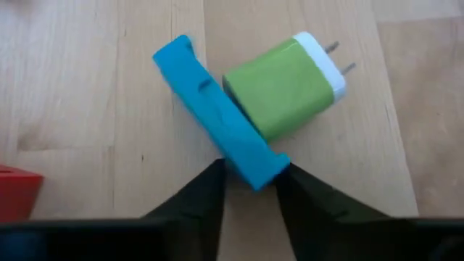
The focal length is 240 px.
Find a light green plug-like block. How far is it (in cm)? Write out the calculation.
Location: (285, 85)
Edges: (244, 112), (328, 56)
Size in the image = √((328 − 244)² + (112 − 56)²) = 101 px
True size ≈ 3.7 cm
Distance = focal length × true size ÷ size in the image = 240 × 3.7 ÷ 101 = 8.8 cm
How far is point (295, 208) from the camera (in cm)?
8.1
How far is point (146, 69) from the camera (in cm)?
12.0
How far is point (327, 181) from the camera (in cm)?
10.9
